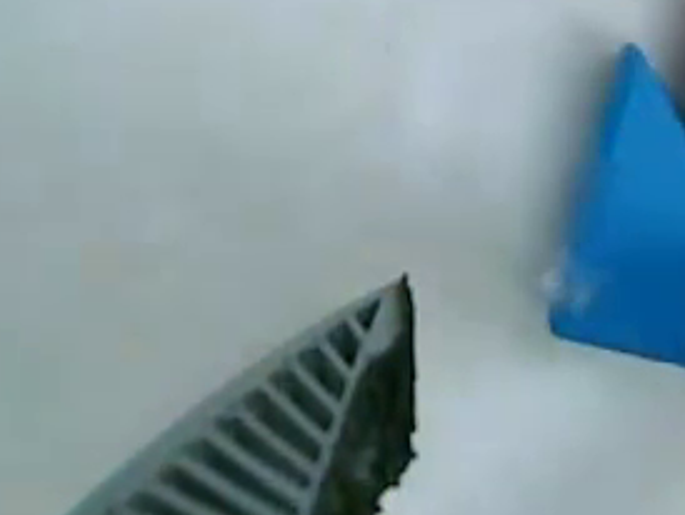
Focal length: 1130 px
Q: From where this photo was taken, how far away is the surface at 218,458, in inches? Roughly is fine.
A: approximately 4 inches
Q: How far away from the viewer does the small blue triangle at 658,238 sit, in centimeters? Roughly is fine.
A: approximately 12 centimeters
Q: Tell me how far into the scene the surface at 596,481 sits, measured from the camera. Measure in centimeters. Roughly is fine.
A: approximately 14 centimeters
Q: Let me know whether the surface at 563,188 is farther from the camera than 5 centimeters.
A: yes
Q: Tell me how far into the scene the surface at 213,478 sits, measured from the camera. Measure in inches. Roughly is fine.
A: approximately 4 inches
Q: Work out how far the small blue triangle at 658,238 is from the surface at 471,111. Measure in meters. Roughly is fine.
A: approximately 0.03 meters
